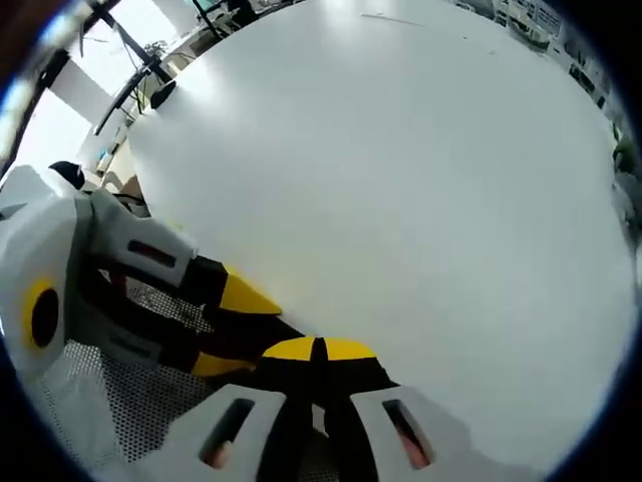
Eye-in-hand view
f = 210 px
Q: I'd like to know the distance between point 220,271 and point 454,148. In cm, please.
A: Straight line: 19.8 cm.
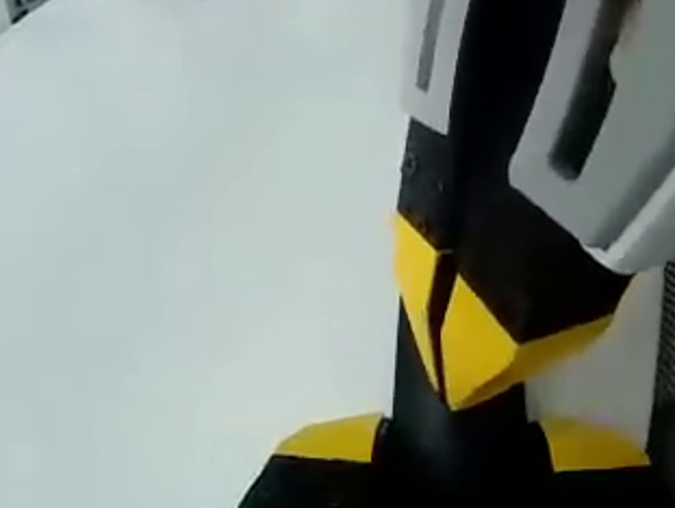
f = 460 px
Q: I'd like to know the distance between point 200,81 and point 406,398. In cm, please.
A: Straight line: 23.1 cm.
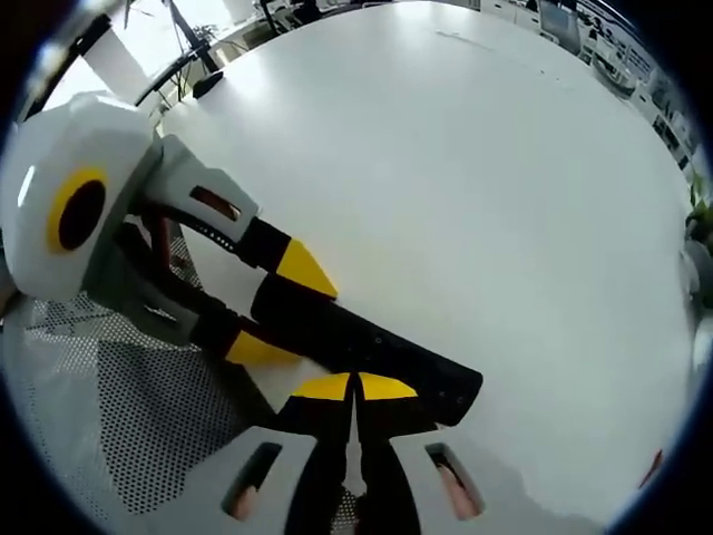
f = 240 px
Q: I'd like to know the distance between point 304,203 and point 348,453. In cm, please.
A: Straight line: 18.6 cm.
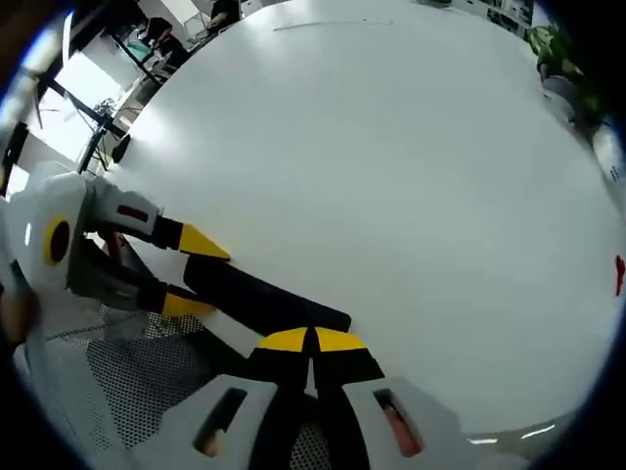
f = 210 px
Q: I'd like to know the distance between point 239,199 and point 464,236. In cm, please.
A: Straight line: 19.5 cm.
